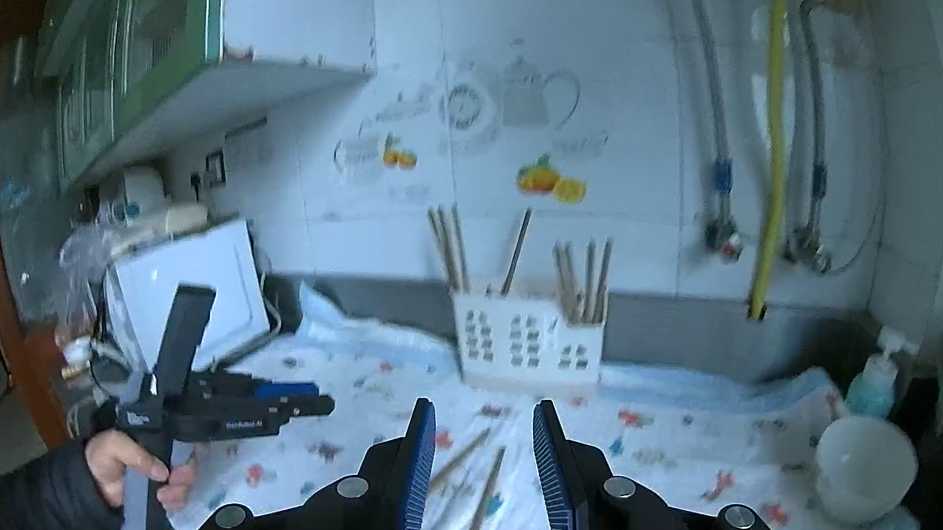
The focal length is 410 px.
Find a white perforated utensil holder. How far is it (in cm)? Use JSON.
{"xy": [516, 344], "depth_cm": 51.3}
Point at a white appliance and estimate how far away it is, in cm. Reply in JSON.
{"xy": [143, 281], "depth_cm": 50.9}
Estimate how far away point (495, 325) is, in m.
0.512
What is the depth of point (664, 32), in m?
0.401
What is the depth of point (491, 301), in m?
0.498
